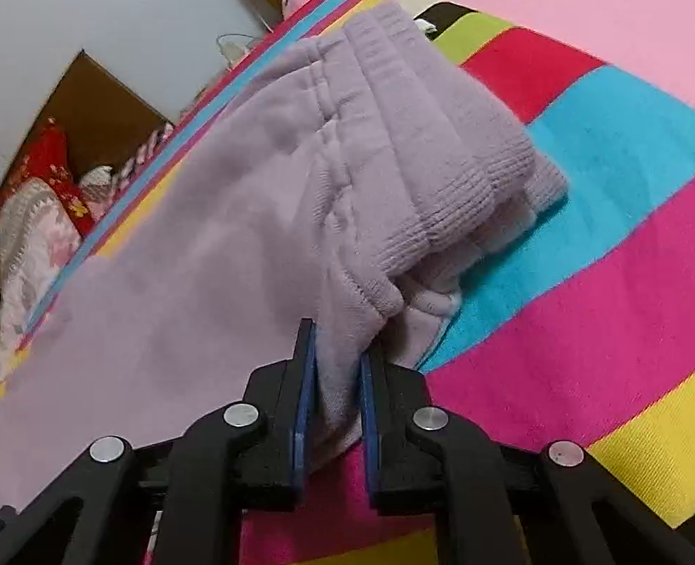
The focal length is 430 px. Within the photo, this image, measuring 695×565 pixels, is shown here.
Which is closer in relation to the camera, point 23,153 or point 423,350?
point 423,350

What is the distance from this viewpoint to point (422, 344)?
12.6 cm

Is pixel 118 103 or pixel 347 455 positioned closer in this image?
pixel 347 455

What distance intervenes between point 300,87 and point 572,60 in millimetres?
125

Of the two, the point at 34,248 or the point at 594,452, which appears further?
the point at 34,248

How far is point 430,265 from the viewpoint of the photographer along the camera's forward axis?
120 millimetres

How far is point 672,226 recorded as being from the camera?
0.305 feet

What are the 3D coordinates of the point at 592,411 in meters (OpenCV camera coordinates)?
(0.058, 0.032, 0.089)

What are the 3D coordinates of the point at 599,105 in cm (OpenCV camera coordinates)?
(9.0, -6.0, 12.5)

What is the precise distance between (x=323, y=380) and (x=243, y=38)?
5.087 ft

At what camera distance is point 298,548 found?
120 millimetres

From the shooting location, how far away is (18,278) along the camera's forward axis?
132.9 cm

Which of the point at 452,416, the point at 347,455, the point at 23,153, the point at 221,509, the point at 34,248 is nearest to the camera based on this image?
the point at 221,509

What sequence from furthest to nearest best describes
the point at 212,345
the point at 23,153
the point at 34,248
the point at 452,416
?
the point at 23,153 → the point at 34,248 → the point at 212,345 → the point at 452,416

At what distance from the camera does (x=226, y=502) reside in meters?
0.062

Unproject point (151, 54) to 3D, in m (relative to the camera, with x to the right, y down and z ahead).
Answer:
(-0.747, -0.837, 1.350)

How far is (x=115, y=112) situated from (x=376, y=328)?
1745mm

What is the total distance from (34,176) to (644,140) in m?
1.689

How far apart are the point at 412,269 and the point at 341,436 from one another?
5.2cm

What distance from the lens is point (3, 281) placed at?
139.0cm

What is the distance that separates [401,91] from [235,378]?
4.85 inches

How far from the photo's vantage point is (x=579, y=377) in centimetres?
9.5

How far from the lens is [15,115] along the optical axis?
1318 millimetres
